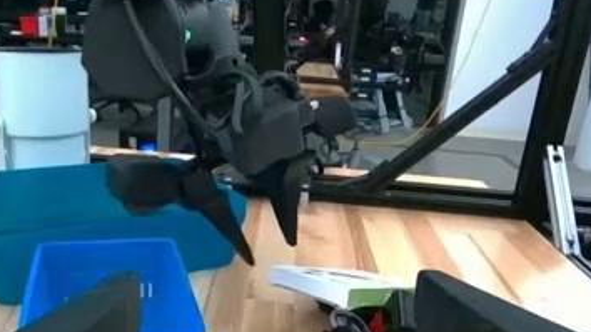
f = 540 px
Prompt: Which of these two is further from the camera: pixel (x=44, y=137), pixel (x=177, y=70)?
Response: pixel (x=44, y=137)

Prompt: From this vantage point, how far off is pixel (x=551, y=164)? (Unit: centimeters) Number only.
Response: 74.6

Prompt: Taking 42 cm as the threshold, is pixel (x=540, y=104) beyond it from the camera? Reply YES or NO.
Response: YES.

